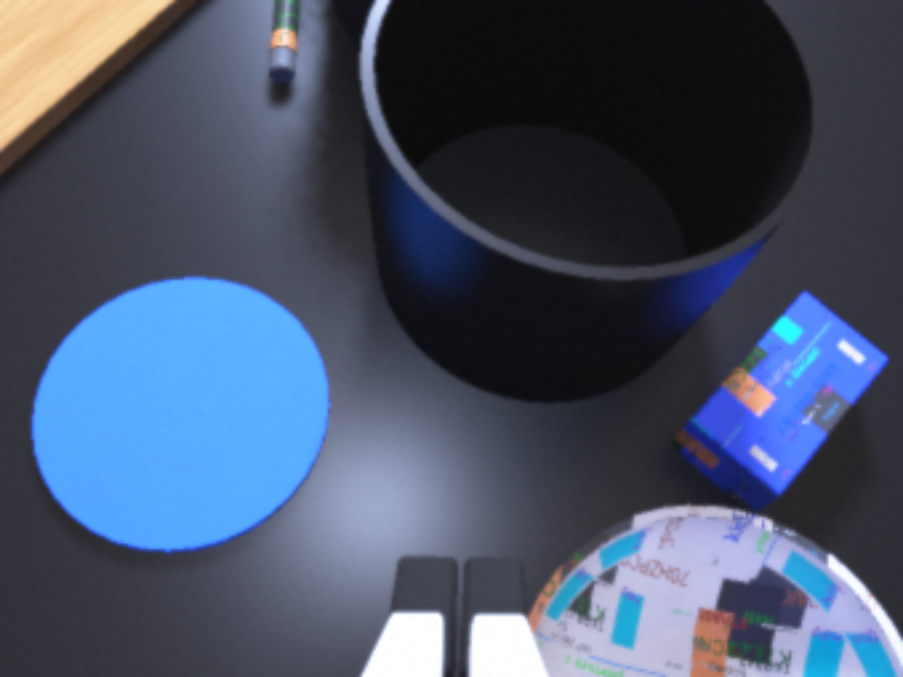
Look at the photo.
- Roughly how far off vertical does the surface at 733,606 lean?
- approximately 55 degrees
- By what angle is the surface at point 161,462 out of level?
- approximately 0 degrees
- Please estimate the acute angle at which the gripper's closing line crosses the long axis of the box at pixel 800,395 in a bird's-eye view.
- approximately 47 degrees
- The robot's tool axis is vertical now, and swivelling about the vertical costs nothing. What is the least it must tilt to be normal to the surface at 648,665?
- approximately 0 degrees
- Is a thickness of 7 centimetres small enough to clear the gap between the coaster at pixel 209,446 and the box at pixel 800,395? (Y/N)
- Y
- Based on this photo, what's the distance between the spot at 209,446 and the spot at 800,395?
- approximately 19 centimetres
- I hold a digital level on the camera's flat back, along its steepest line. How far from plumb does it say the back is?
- approximately 65 degrees
